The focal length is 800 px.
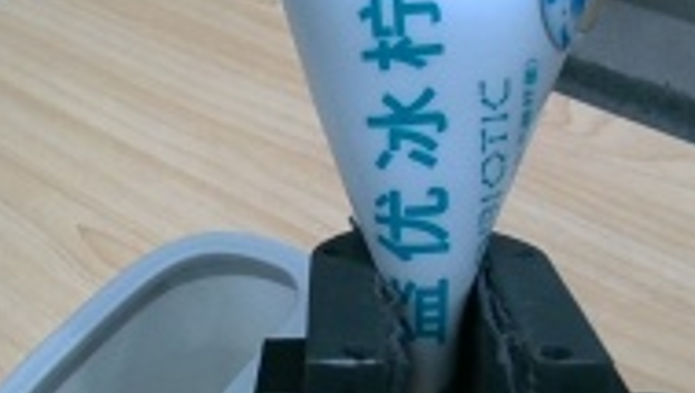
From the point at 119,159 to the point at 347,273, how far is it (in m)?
0.276

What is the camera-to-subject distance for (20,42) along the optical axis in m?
0.408

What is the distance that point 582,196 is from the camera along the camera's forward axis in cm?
32.9

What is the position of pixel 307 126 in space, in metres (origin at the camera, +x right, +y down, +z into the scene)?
(-0.018, -0.031, 0.361)

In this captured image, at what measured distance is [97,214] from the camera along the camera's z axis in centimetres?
32.6

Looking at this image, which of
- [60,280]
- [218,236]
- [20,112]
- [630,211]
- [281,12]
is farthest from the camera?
[281,12]

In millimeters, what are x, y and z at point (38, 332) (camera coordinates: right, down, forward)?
(-111, 49, 286)

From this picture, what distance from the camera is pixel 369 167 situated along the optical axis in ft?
0.279

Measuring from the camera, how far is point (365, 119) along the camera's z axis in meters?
0.083

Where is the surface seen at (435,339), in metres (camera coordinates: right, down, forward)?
(0.010, 0.017, 0.092)

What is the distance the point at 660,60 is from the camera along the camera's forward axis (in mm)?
1356

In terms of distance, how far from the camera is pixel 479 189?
85 mm

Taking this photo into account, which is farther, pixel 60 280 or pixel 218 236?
pixel 60 280

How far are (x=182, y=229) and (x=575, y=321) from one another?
10.00 inches

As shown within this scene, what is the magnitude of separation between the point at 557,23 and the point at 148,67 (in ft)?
1.107

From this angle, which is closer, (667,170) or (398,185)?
(398,185)

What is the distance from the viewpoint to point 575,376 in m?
0.074

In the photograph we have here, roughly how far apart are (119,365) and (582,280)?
191 mm

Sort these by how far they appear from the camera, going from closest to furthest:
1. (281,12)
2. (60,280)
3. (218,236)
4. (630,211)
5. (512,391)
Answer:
(512,391) → (218,236) → (60,280) → (630,211) → (281,12)

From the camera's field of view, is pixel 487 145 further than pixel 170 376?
No

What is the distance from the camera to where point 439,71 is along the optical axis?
0.079 metres

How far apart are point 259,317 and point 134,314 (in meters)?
0.027
